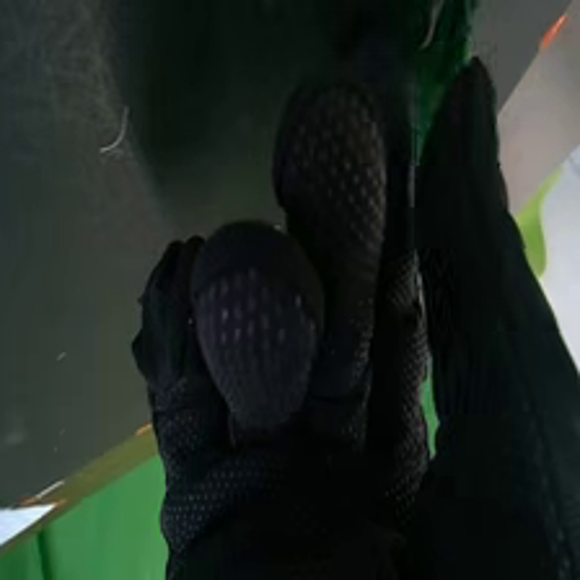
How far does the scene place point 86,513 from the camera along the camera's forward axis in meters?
1.16

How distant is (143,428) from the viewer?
1.007 ft

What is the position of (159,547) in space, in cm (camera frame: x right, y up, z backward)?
(-52.7, -57.6, -114.5)

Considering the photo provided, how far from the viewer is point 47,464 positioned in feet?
0.83

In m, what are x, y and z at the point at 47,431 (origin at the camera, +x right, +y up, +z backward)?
(-0.185, -0.061, -0.219)

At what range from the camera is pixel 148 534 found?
1.15 meters

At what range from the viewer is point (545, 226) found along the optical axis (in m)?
2.27

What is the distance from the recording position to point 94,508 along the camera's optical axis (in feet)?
3.81

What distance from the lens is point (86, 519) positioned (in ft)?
3.78

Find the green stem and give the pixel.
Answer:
(446, 58)

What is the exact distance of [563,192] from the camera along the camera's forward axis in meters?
2.28
